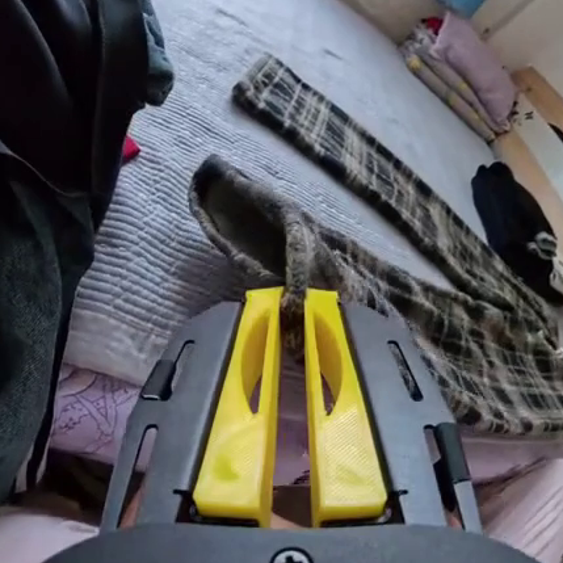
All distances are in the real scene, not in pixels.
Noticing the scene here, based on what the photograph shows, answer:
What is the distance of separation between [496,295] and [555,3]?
7.077 ft

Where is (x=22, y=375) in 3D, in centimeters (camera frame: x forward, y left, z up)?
(19.6, 16.3, -5.9)

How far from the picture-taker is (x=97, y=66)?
18.8 centimetres

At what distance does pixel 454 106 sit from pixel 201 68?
1.620 metres

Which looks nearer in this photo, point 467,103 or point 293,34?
point 293,34

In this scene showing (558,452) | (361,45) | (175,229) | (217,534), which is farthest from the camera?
(361,45)

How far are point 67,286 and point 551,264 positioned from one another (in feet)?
4.085

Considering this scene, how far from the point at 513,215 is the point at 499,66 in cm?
136.9

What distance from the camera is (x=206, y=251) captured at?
359mm

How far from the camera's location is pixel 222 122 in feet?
1.614

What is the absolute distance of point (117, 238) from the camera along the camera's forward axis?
313mm

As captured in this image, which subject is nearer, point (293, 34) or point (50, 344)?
point (50, 344)

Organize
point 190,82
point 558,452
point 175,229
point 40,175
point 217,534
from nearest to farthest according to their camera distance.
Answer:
point 217,534 → point 40,175 → point 175,229 → point 190,82 → point 558,452

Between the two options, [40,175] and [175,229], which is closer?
[40,175]

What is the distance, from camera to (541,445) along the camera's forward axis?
0.637 meters

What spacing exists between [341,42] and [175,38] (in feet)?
2.683

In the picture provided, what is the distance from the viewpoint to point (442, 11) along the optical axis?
1.655 m

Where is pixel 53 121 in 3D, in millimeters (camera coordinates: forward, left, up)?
(176, 131, 89)

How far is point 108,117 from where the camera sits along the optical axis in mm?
209

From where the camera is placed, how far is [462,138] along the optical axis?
1464 mm

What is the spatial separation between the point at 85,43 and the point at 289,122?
43.0 centimetres

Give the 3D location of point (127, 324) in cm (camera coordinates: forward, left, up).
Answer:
(28.6, 12.5, -3.5)

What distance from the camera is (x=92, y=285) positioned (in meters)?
0.284
